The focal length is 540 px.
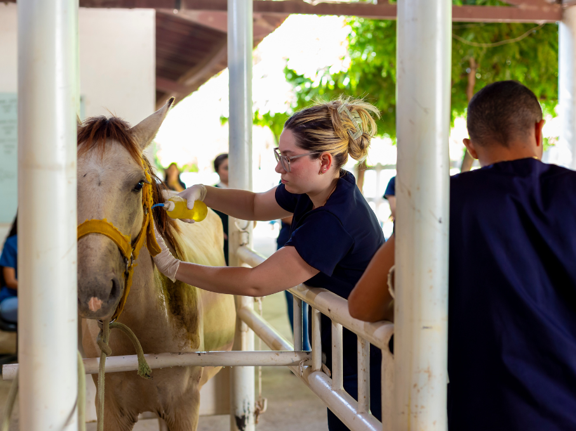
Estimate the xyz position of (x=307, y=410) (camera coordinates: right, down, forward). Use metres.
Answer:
(0.14, 1.34, 3.68)

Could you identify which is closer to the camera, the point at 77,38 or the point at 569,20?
the point at 77,38

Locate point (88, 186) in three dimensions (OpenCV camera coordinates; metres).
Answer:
(-0.51, -0.08, 1.38)

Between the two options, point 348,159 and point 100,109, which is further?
point 100,109

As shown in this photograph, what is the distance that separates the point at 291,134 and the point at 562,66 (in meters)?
5.45

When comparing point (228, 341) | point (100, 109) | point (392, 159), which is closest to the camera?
point (228, 341)

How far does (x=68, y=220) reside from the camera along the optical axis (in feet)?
2.77

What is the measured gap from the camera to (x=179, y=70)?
960 cm

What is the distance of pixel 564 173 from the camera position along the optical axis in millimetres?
967

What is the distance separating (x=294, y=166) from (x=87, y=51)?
456cm

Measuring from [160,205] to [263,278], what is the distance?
45cm

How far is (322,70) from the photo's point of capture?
9.06m

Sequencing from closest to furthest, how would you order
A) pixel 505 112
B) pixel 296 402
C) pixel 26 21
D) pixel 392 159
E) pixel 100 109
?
pixel 26 21
pixel 505 112
pixel 296 402
pixel 100 109
pixel 392 159

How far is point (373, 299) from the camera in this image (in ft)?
3.49

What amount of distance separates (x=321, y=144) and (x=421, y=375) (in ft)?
2.67

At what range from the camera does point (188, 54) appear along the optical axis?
8379 millimetres

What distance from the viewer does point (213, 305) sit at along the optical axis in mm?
2530

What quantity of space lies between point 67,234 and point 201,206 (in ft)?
3.11

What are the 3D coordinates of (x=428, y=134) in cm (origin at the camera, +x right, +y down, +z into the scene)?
(23, -14, 89)

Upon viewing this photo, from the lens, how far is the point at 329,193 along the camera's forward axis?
1626mm

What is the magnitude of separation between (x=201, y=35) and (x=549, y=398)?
7.14 meters

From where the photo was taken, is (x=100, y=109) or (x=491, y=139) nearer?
(x=491, y=139)

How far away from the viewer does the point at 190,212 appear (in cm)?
173
